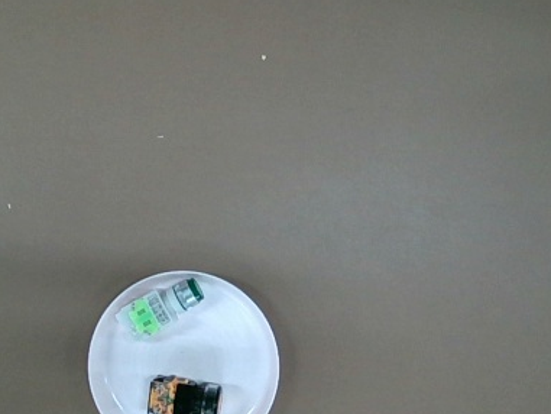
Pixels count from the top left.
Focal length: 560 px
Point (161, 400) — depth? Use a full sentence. Point (161, 400) appears at a camera distance of 51.6 cm.
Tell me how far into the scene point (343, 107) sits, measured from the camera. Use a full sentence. The estimated depth of point (343, 107) from the camera is 56.3 cm.
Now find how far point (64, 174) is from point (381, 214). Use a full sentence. The direct distance between point (381, 214) and point (64, 174) works out to 31.8 cm.
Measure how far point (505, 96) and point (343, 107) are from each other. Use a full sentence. The actual distance between point (505, 96) and point (343, 107) is close to 16.0 cm.
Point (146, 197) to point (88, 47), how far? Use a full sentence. A string stretched from point (146, 197) to point (88, 47) would measure 16.3 cm.
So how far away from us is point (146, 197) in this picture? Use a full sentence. Point (146, 197) appears at a camera distance of 55.5 cm.
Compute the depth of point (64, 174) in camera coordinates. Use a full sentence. From the lens, point (64, 174) is about 55.5 cm away.
